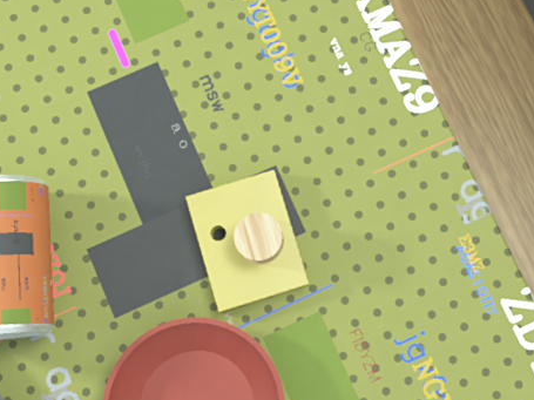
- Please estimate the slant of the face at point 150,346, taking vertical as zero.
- ~43 deg.
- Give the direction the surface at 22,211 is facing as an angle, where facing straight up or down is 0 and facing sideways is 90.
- ~45 deg.
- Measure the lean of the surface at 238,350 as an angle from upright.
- ~47 deg.
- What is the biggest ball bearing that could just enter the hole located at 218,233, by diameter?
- ~12 mm.
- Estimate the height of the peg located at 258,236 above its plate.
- ~27 mm.
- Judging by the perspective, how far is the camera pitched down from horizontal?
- ~80 deg.
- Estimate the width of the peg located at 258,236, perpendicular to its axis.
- ~34 mm.
